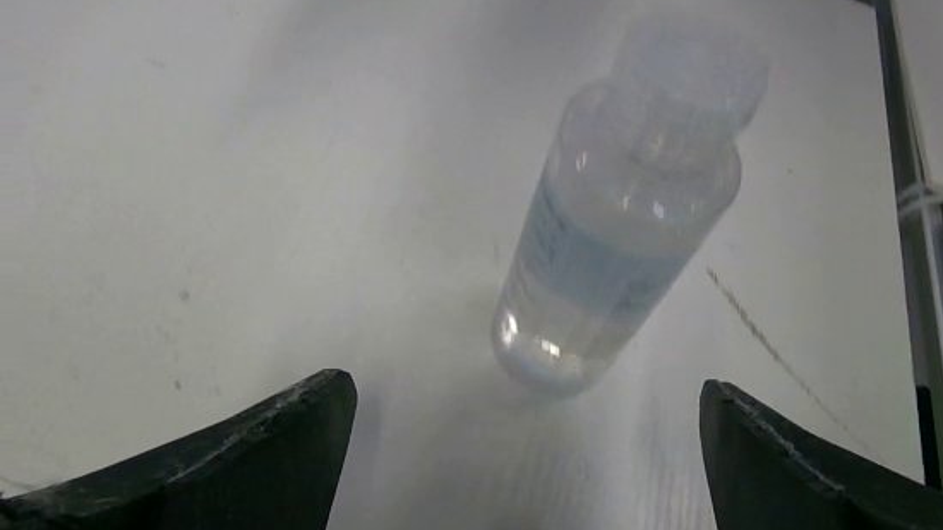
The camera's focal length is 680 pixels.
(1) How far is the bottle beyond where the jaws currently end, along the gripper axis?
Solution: 2.6 centimeters
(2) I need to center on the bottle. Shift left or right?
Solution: right
